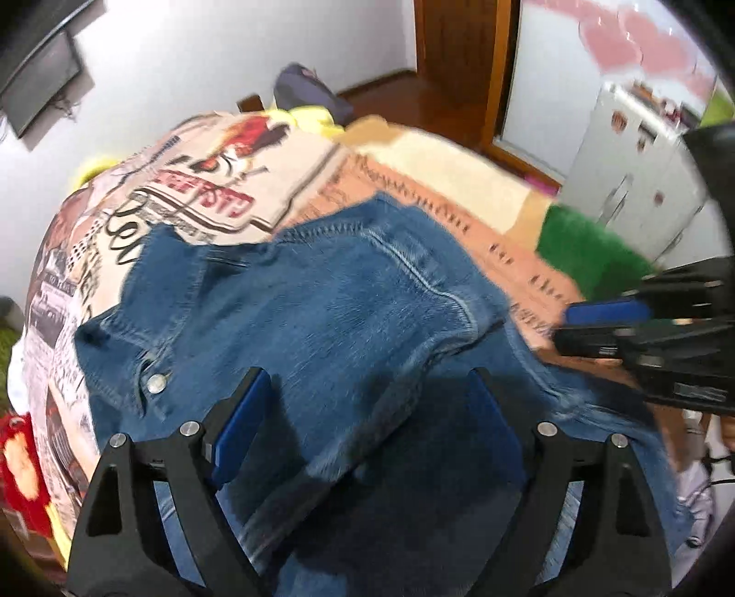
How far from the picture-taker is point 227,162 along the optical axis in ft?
1.086

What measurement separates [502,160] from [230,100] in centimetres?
134.2

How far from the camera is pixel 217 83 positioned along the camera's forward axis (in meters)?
0.918

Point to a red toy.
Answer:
[19,455]

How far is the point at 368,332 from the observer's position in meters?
0.136

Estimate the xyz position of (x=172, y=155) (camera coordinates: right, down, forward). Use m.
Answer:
(-0.380, -0.272, 0.398)

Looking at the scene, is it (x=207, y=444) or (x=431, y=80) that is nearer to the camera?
(x=207, y=444)

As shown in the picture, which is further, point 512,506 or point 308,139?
point 308,139

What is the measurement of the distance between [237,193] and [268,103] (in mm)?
1349

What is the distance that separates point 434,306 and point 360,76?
1.947 metres

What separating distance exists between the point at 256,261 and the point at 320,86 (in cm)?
139.3

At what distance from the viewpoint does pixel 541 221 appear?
22.9 centimetres

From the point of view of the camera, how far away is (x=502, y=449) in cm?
7.1

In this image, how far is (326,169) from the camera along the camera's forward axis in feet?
0.970

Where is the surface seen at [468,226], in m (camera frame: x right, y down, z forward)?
(0.087, -0.060, 0.231)

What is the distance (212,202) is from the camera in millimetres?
288

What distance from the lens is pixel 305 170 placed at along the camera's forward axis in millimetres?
299

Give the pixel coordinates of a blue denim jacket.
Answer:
(331,312)

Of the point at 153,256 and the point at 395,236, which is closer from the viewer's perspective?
the point at 395,236

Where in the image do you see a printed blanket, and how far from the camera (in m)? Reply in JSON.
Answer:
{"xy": [221, 193], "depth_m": 0.296}
